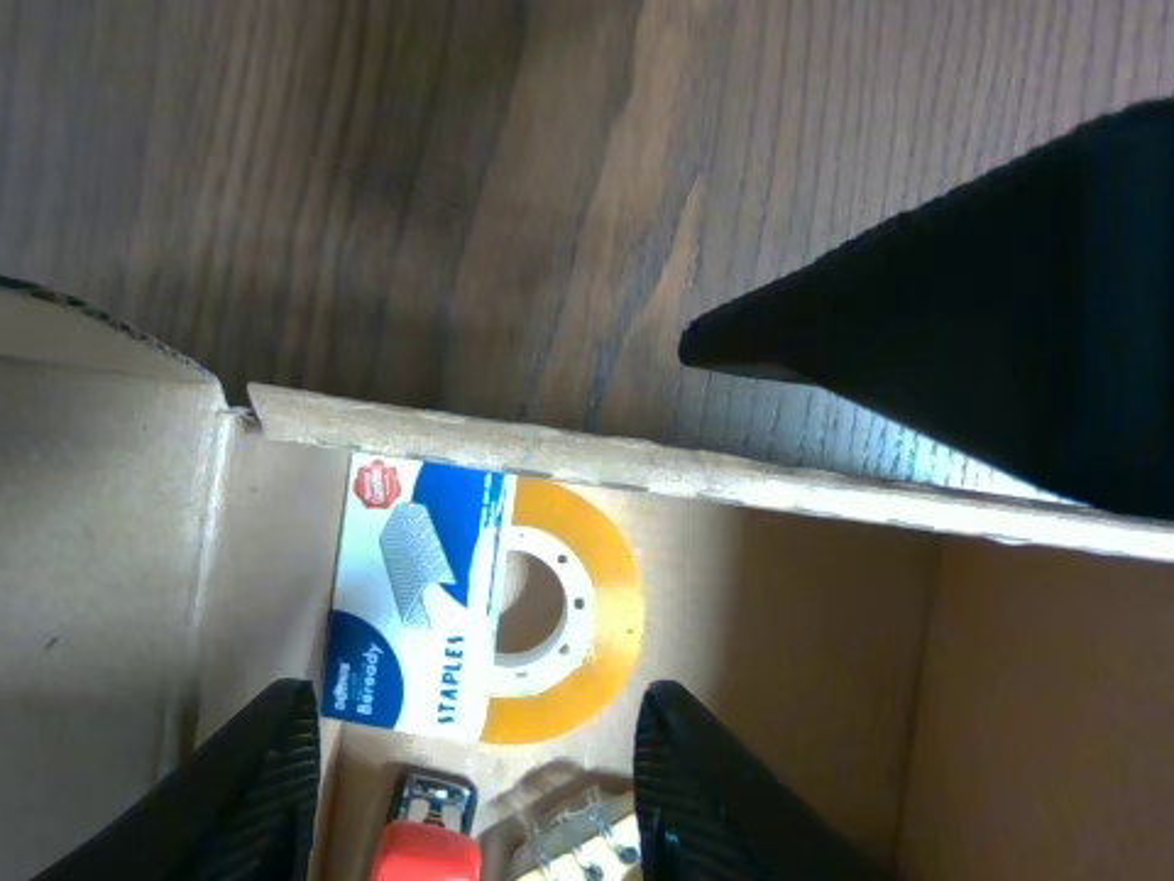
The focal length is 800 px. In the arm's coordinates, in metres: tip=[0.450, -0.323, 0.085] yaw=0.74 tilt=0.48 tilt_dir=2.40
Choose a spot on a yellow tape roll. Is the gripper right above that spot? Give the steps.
Yellow tape roll: pixel (527, 720)
Going straight down, the gripper lands at: (477, 630)
Error right in the image ≈ 0.010 m
Error up in the image ≈ -0.023 m
Image right, in the arm's axes = (cos(yaw), sin(yaw)) = (cos(0.74), sin(0.74)) = (0.738, 0.674)
Image up, in the arm's axes = (-sin(yaw), cos(yaw)) = (-0.674, 0.738)
Move = error right * image right + error up * image up = 0.010 * (0.738, 0.674) + (-0.023) * (-0.674, 0.738) = (0.023, -0.010) m
Target = tip + move = (0.450, -0.323) + (0.023, -0.010) = (0.473, -0.333) m
Length of the move = sqrt(0.023^2 + (-0.010)^2) = 0.025 m
Lined up (within 0.02 m)? 0.025 >= 0.02, so no
